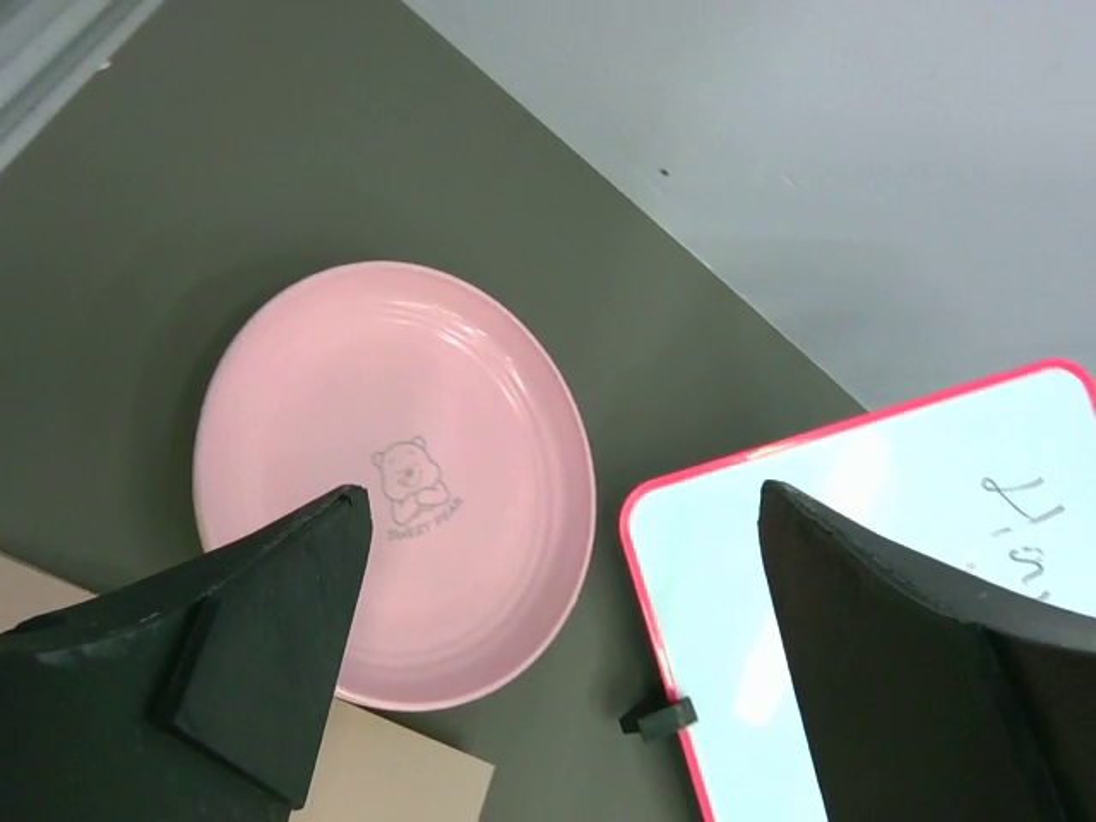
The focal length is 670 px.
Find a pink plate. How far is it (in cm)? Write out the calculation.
Pixel: (386, 377)
Endpoints: (255, 317), (550, 639)
Span in pixels = sqrt((550 - 255)^2 + (639 - 317)^2) = 437 px
Real span ≈ 19.5 cm
Depth = focal length * real span / span in pixels = 670 * 19.5 / 437 = 29.9 cm
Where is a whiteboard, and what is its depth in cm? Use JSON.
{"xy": [971, 475], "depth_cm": 38.1}
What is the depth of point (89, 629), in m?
0.070
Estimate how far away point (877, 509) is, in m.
0.375
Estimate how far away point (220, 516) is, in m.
0.243
